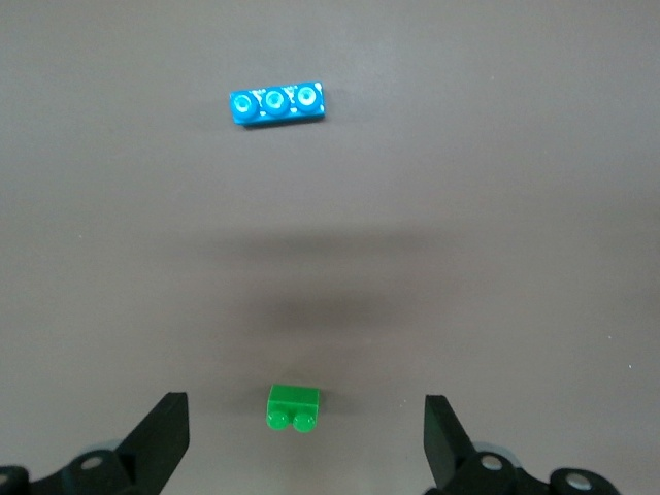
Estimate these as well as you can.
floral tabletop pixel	no floral tabletop visible
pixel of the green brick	x=293, y=407
